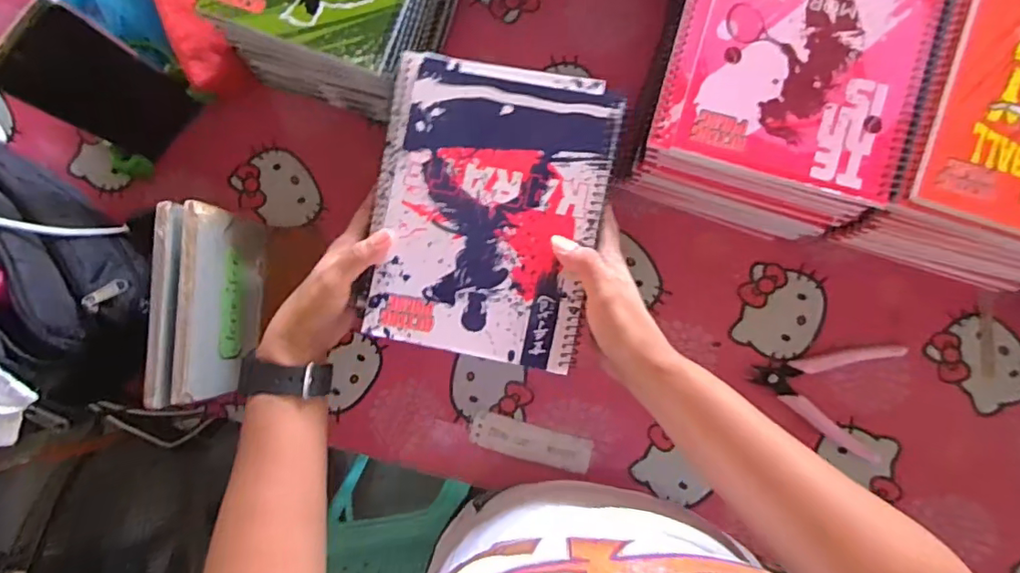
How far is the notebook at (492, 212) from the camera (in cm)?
39.9
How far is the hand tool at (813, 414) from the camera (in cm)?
48.1
